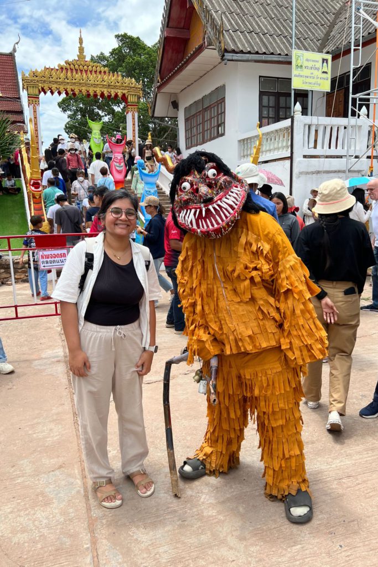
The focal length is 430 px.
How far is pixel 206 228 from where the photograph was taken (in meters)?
2.05

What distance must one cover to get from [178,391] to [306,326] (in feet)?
6.28

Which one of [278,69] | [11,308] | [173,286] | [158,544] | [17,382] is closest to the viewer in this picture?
[158,544]

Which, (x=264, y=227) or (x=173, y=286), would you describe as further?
(x=173, y=286)

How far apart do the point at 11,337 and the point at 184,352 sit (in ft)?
12.1

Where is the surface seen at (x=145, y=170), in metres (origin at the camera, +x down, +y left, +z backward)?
(-2.49, 0.95, -9.54)

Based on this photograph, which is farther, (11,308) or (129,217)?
(11,308)

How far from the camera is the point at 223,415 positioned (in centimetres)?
242

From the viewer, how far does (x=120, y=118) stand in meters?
29.7

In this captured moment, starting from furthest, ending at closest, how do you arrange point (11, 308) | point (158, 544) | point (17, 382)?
point (11, 308)
point (17, 382)
point (158, 544)

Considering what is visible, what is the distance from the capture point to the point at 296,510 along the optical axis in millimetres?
2205

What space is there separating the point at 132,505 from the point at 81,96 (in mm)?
31550

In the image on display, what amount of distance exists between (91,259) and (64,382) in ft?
7.21

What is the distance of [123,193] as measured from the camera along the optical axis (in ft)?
7.48

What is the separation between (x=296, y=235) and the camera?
4727mm

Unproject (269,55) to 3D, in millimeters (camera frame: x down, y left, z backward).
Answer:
(-6159, -2170, -11688)

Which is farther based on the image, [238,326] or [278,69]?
[278,69]

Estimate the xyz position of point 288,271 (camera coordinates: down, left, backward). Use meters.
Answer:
(-0.06, -0.48, -2.09)

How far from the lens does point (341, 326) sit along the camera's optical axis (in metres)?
3.11

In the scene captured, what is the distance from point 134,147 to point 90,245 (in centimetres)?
1502

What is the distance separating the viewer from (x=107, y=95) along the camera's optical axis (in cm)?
1647

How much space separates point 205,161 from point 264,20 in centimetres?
1296

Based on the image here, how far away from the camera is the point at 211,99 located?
45.9 feet
